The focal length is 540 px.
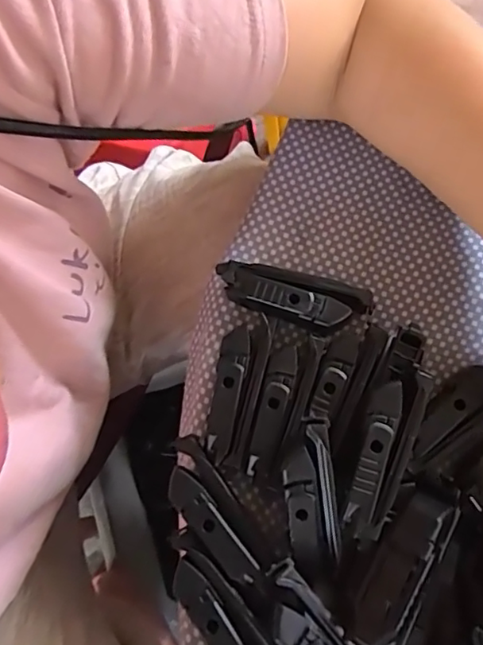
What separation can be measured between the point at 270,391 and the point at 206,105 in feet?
0.455

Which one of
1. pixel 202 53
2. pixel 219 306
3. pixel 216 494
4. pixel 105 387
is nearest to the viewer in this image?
pixel 202 53

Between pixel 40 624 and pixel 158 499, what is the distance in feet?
1.660

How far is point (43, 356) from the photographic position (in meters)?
0.303

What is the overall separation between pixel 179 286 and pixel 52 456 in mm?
133

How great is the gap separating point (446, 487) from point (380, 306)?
0.096 meters

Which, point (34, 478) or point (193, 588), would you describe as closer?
point (193, 588)

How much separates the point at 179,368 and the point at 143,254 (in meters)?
0.572

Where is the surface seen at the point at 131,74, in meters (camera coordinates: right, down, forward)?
(-0.044, -0.101, 0.221)

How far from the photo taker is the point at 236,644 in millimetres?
238

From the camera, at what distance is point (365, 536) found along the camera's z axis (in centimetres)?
23.2

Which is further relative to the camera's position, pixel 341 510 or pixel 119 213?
pixel 119 213

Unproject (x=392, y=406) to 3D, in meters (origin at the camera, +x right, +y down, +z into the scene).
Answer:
(0.066, 0.036, 0.234)

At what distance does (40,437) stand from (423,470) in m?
0.204

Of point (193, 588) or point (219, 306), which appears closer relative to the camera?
point (193, 588)

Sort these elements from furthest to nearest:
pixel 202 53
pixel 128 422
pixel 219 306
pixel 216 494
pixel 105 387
1. pixel 128 422
2. pixel 105 387
3. pixel 219 306
4. pixel 216 494
5. pixel 202 53

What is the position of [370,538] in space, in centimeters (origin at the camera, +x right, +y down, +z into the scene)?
(5.6, 9.1, 23.2)

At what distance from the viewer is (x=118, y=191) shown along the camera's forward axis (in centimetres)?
40.7

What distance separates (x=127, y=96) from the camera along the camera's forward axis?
23.2 centimetres

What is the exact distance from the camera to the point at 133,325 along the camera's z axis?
422 millimetres

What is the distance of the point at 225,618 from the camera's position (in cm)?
24.1

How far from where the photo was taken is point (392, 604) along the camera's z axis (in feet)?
0.708

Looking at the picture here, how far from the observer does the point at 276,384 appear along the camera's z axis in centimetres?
26.0
